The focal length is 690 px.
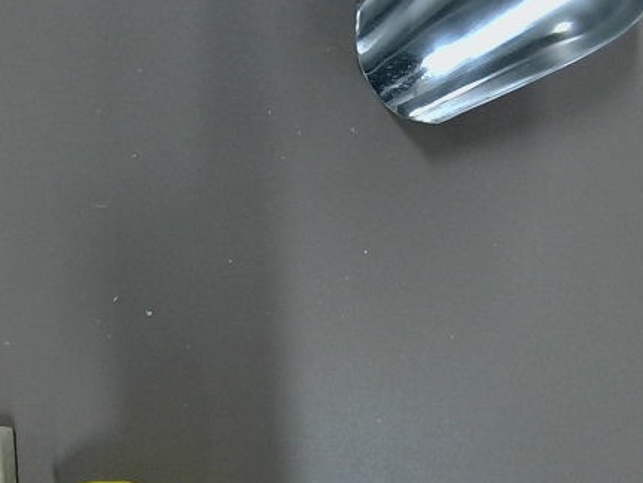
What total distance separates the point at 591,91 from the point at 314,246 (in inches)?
6.25

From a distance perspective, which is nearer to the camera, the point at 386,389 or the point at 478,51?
the point at 478,51

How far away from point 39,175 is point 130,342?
102 millimetres

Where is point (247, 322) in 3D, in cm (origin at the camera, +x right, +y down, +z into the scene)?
(-3.9, 4.2, 36.0)

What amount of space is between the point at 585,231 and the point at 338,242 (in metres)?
0.124

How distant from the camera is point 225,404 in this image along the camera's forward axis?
1.188 ft

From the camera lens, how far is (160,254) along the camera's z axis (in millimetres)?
362

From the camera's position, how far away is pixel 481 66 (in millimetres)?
325

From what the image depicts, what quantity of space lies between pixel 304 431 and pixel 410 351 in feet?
0.227

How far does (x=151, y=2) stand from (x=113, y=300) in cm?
15.8

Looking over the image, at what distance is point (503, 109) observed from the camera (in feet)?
1.142

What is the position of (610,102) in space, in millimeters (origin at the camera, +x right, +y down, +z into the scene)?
(144, -69, 346)

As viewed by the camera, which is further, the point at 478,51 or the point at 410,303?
the point at 410,303

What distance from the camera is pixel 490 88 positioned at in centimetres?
32.4

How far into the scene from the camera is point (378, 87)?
34.4cm

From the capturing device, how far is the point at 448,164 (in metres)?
0.351

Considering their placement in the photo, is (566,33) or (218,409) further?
(218,409)

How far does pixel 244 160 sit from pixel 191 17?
0.080 m

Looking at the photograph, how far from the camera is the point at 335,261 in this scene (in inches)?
14.04

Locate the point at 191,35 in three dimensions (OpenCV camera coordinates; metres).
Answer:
(-0.068, -0.108, 0.357)

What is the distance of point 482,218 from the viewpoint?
35.1 centimetres
